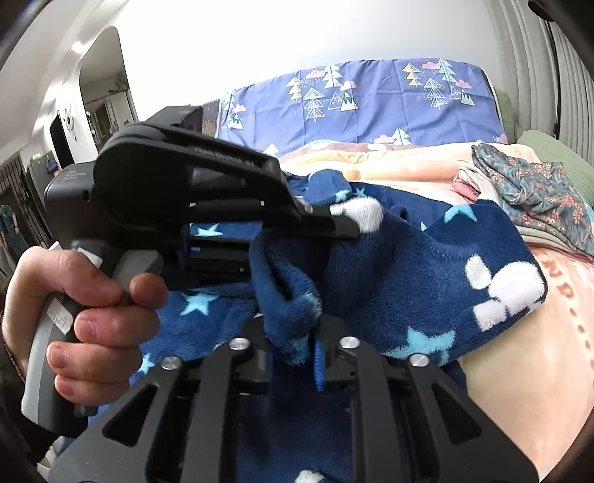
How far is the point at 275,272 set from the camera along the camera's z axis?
0.349ft

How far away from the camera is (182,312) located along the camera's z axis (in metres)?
0.220

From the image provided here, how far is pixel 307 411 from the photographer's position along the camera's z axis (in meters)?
0.122

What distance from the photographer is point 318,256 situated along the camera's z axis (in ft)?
0.435

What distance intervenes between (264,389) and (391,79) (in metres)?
1.178

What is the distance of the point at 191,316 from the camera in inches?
8.43

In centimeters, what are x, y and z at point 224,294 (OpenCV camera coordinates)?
(-7.3, 5.4, 22.1)

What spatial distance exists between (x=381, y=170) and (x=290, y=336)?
1.657 feet

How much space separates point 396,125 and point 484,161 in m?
0.706

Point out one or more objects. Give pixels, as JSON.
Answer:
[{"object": "navy fleece garment", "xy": [427, 268]}, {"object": "bed", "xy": [520, 372]}]

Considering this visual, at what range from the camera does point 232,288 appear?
0.715 ft

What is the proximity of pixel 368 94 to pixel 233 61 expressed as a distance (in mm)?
842

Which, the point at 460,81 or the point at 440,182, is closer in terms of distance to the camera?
the point at 440,182

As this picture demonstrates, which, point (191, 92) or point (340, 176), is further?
point (191, 92)

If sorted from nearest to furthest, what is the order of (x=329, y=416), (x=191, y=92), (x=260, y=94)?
(x=329, y=416) < (x=260, y=94) < (x=191, y=92)

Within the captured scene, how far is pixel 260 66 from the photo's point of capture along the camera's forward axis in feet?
3.325

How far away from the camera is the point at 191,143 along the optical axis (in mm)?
84

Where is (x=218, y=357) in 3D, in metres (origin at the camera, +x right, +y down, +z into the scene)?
(-0.027, 0.041, 0.070)
